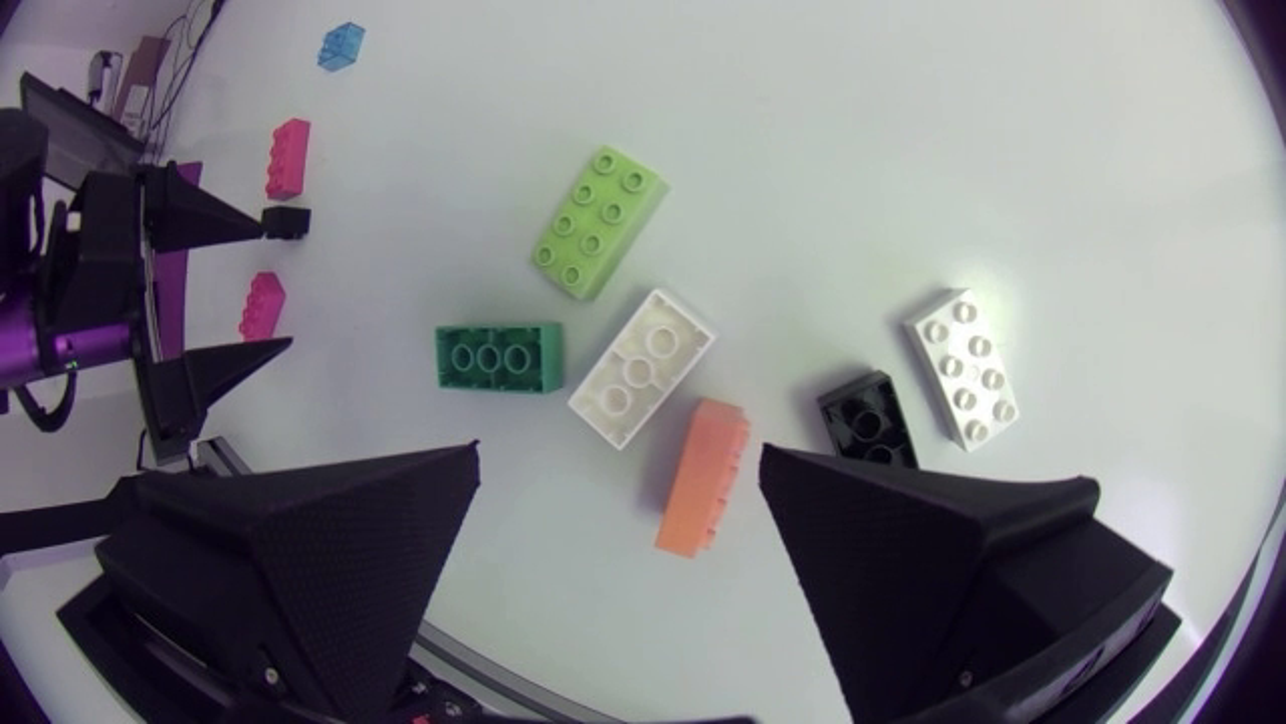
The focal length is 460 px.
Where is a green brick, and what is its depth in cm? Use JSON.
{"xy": [617, 190], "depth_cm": 18.6}
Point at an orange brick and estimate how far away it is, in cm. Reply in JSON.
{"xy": [720, 425], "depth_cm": 17.0}
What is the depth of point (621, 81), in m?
0.200
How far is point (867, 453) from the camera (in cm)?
16.2
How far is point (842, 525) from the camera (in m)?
0.073
